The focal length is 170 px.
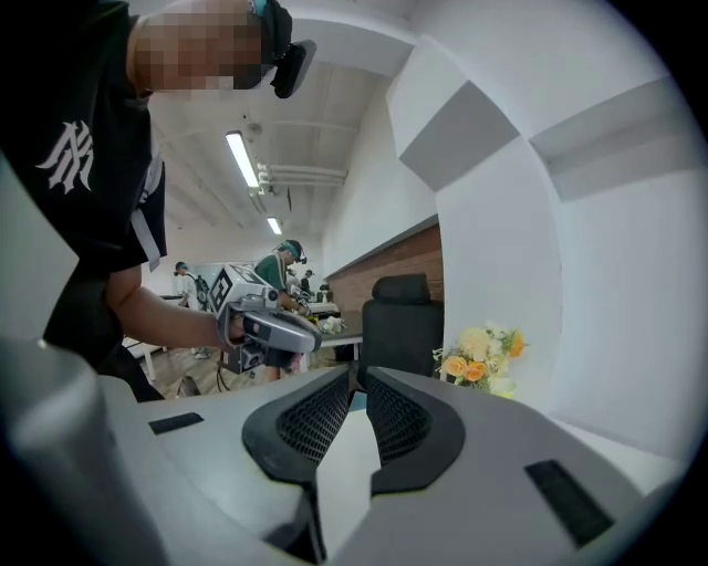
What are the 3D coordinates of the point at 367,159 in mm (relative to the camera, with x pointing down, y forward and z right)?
(-1236, 1428, 112)

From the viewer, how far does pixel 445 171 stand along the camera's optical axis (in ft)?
1.646

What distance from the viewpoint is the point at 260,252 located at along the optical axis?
4.568 m

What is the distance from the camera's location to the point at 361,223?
1690 millimetres

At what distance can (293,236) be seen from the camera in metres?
4.808

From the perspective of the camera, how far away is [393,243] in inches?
48.95

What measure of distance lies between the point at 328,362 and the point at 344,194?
97.09 inches

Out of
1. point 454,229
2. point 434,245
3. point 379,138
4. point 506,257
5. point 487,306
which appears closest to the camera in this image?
point 506,257

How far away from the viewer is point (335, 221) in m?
2.939

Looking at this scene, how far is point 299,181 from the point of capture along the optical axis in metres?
2.246

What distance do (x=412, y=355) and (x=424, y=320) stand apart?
191 millimetres

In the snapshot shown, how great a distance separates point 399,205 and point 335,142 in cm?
173.3

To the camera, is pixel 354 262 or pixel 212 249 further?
pixel 212 249

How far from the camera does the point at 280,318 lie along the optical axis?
0.796ft

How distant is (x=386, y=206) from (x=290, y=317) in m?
1.146

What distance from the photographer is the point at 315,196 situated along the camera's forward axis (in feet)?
10.424

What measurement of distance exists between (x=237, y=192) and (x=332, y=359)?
388.1cm

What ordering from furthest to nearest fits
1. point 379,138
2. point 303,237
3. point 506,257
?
1. point 303,237
2. point 379,138
3. point 506,257

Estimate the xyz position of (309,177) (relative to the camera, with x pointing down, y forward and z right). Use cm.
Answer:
(-158.6, 217.9, -70.4)

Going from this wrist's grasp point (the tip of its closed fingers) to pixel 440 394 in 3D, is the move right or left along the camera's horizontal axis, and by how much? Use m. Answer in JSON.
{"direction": "right", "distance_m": 0.048}

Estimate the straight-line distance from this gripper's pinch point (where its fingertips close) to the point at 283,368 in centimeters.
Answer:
17.5

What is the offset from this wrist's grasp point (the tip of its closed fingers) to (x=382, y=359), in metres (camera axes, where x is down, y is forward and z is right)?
(0.372, 0.770, 0.150)

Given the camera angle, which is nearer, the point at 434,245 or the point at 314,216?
the point at 434,245

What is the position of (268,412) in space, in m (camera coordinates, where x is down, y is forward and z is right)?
(0.044, 0.044, -0.030)

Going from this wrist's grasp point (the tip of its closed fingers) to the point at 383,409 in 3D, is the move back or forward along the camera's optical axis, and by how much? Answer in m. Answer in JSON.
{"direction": "back", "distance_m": 0.020}

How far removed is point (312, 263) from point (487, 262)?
489.4 cm

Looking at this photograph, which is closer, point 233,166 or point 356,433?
point 356,433
